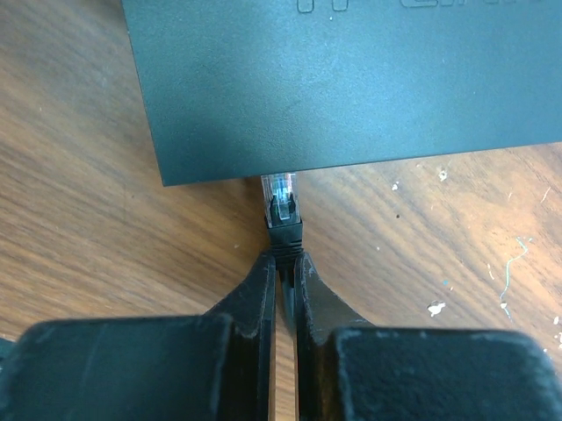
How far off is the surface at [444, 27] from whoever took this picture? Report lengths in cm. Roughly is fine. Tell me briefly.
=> In camera coordinates, the surface at [444, 27] has a depth of 9 centimeters.
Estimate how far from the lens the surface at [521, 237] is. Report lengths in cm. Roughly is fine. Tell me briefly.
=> From where the picture was taken, the surface at [521, 237] is about 17 centimeters away.
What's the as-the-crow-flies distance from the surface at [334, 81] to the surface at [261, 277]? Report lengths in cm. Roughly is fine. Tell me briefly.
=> distance from the surface at [334, 81] to the surface at [261, 277] is roughly 6 centimeters
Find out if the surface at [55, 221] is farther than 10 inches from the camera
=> no
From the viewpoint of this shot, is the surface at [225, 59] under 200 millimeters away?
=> yes
